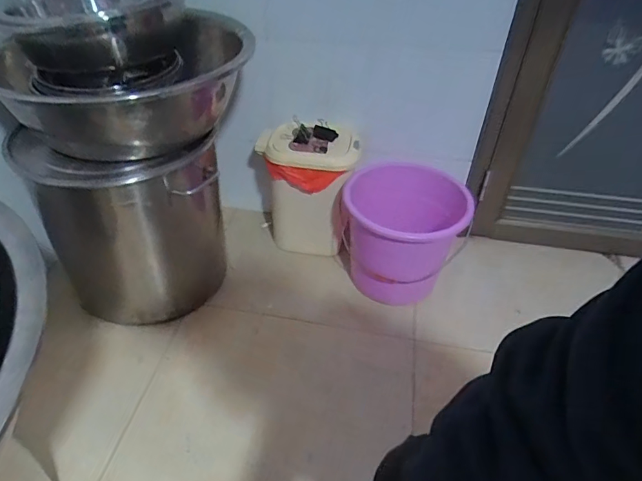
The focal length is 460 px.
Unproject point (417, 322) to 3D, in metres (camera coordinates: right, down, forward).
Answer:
(0.257, 0.222, 1.273)

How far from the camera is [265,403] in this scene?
103.8 centimetres

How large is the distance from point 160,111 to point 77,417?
713 millimetres

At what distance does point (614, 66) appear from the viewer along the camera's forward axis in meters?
1.08

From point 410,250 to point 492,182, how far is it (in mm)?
392

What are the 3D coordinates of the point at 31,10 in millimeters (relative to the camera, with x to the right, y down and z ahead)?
(-567, -452, 875)

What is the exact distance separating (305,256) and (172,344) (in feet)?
1.61

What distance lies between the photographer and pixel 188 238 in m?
1.19

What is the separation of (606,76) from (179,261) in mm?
1101

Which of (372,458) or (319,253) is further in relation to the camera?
(319,253)

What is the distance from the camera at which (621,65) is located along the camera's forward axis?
1084 mm

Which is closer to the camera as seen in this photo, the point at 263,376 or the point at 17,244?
the point at 17,244

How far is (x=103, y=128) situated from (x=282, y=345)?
0.64m

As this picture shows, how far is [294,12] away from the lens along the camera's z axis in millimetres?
1074

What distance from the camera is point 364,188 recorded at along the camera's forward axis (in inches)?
49.04

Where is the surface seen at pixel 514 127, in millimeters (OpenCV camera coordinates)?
(479, -280, 1191)

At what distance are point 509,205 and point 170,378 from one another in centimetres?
107.7

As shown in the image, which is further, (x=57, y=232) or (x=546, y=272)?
(x=546, y=272)

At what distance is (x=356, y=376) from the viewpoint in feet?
3.65

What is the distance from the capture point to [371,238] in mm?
1141

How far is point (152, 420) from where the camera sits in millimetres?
995

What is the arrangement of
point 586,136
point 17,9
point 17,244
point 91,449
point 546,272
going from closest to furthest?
point 17,244 → point 17,9 → point 91,449 → point 586,136 → point 546,272

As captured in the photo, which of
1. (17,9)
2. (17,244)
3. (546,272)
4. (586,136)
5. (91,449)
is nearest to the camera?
(17,244)
